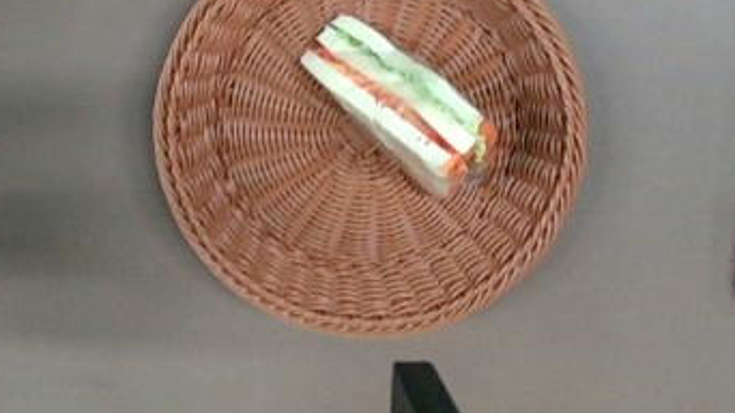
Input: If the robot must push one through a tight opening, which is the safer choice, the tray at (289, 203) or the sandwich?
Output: The sandwich.
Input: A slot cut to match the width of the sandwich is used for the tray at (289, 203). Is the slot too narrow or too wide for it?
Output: Too narrow.
